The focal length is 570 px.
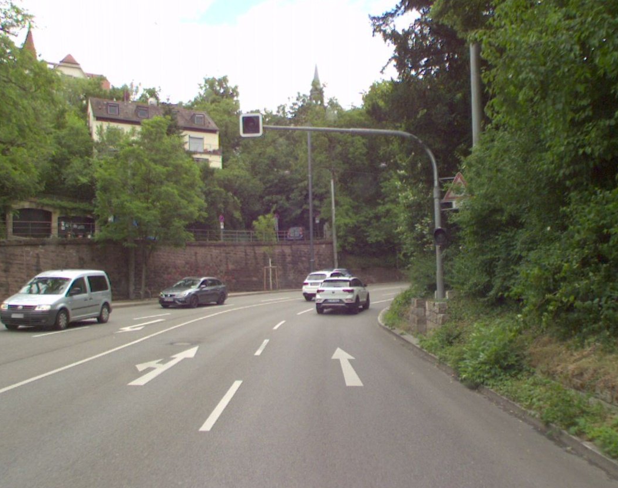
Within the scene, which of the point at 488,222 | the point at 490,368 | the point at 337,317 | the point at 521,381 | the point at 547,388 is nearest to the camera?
the point at 547,388

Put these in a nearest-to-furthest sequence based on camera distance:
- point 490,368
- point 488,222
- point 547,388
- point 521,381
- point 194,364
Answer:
point 547,388 → point 521,381 → point 490,368 → point 194,364 → point 488,222

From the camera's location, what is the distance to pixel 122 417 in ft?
21.0

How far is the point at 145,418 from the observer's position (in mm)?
6380

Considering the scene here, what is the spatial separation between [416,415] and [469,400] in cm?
116

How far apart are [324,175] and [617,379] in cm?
4660

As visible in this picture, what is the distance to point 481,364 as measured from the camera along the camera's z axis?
319 inches

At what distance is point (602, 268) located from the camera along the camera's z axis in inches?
276

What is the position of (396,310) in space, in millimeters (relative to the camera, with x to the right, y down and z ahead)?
(2940, 2247, 19245)

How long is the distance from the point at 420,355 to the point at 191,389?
5356 mm

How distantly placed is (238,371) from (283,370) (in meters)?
0.77

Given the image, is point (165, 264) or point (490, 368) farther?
point (165, 264)

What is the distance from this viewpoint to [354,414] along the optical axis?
6.61 meters

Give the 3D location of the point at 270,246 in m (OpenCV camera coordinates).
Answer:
(-2.96, 0.25, 43.17)

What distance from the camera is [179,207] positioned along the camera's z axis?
3277 cm

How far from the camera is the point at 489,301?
11788 mm

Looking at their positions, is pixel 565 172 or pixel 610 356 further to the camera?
pixel 565 172

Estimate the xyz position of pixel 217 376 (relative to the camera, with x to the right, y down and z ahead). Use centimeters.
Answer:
(-155, 219, 938)

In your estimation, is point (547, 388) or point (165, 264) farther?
point (165, 264)

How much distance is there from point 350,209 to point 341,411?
46.8 m

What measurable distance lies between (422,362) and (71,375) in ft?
20.6

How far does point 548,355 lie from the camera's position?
24.1ft

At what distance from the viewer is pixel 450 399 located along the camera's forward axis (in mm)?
7355
